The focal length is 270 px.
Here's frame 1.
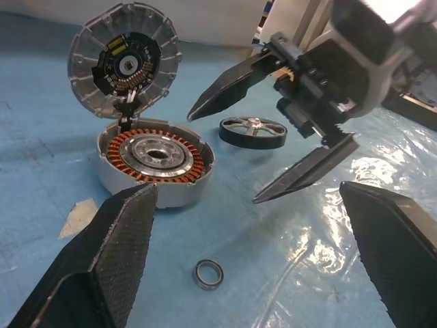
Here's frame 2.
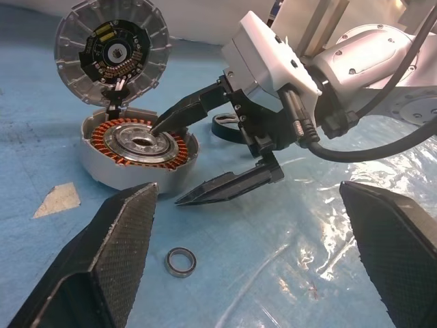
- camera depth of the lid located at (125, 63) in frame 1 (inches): 7.9
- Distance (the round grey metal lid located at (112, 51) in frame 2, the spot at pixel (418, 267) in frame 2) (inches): 8.7
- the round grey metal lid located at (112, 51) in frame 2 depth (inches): 8.0
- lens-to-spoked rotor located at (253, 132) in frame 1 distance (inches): 12.5
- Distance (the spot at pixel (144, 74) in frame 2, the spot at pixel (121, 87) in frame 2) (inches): 0.9
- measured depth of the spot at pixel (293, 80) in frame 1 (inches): 7.2
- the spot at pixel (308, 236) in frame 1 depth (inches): 9.1
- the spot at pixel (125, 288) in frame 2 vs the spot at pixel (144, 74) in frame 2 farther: spot at pixel (144, 74) in frame 2
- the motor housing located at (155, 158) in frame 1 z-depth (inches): 8.4
